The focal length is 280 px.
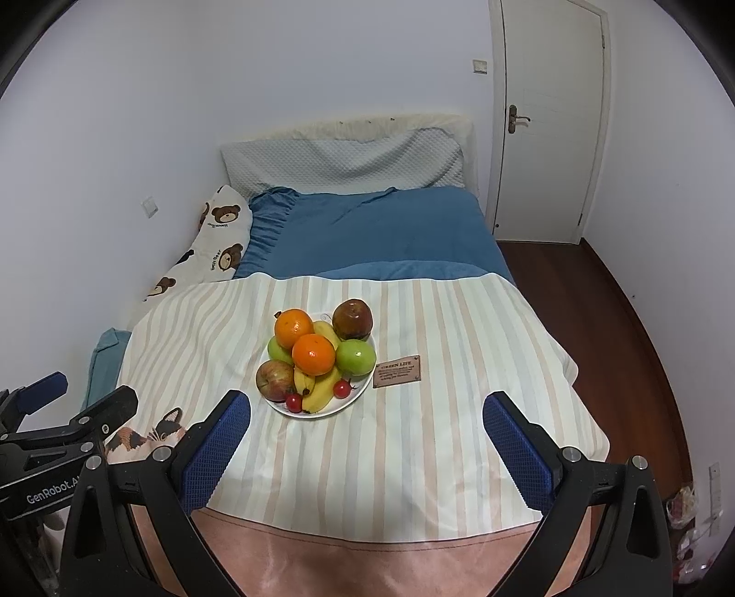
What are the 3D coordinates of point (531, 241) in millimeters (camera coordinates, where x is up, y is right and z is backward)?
(535, 1262, -1856)

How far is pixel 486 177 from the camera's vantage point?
1.558 meters

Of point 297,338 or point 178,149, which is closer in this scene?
point 297,338

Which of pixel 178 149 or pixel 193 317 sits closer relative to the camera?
pixel 193 317

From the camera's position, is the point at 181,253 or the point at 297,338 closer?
the point at 297,338

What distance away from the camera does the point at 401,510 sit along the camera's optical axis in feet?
0.901

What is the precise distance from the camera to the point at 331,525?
0.914ft

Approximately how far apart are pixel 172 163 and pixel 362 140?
1.061 m

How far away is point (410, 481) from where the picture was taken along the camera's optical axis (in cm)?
29.9

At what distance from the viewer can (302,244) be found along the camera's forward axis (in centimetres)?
126.4

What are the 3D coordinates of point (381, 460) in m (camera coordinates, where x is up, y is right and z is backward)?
(-0.191, 0.018, -0.325)

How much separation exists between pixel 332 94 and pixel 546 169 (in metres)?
1.441

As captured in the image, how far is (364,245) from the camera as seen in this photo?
118.6cm

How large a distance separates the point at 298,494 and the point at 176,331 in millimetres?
414

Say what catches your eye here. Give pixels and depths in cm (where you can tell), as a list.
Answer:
- blue blanket [377,234]: 123.1 cm
- white plate [353,398]: 39.0 cm
- wooden floor [611,321]
- dark reddish-brown apple [352,320]: 42.7 cm
- red-yellow apple [275,380]: 39.3 cm
- green apple [356,357]: 39.5 cm

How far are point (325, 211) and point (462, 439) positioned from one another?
1.374 m

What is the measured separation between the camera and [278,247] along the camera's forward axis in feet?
4.180

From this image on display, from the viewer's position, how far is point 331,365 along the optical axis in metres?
0.390
